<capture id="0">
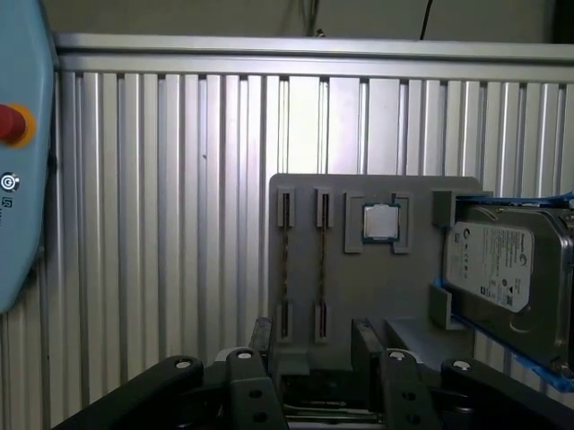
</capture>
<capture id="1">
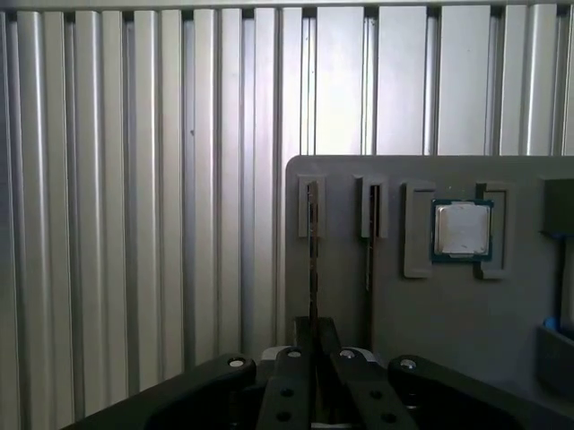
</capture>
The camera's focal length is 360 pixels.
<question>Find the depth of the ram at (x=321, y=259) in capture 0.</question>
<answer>About 34.5 centimeters.</answer>
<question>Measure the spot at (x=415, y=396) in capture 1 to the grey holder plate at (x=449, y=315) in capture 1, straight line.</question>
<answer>About 14.5 centimeters.</answer>
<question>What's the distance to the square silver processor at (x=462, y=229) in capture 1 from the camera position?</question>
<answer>About 21.0 centimeters.</answer>
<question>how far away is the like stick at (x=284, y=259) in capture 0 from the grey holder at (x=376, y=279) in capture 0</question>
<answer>About 9.2 centimeters.</answer>
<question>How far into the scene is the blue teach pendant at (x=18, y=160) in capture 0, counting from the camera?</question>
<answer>About 30.6 centimeters.</answer>
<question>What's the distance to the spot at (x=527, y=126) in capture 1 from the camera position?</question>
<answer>About 22.2 centimeters.</answer>
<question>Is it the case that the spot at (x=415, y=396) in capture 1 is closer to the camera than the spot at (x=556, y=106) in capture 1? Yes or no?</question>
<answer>Yes.</answer>
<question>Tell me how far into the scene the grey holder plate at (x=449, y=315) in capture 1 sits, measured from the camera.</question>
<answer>About 22.5 centimeters.</answer>
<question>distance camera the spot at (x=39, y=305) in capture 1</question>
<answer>About 24.5 centimeters.</answer>
